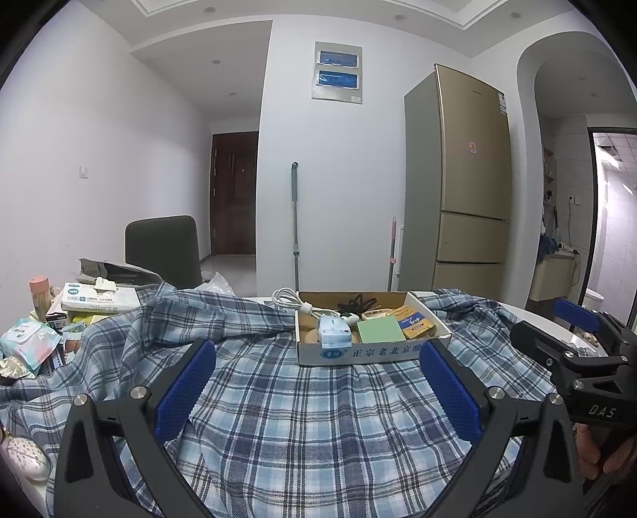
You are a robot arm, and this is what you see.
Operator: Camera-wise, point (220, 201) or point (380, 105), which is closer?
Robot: point (380, 105)
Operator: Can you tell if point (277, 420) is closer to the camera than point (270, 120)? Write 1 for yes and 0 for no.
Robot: 1
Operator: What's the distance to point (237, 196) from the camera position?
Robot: 13 ft
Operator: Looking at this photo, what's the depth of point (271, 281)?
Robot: 5 ft
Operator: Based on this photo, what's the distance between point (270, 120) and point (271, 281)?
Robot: 3 ft
